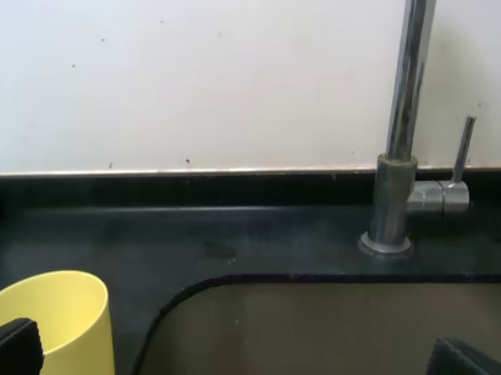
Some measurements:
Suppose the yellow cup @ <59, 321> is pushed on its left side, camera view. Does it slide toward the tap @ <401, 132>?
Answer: Yes.
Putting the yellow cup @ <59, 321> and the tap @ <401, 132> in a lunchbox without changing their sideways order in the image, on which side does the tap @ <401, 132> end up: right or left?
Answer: Right.
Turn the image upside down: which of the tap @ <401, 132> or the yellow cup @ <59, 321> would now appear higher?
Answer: The yellow cup.
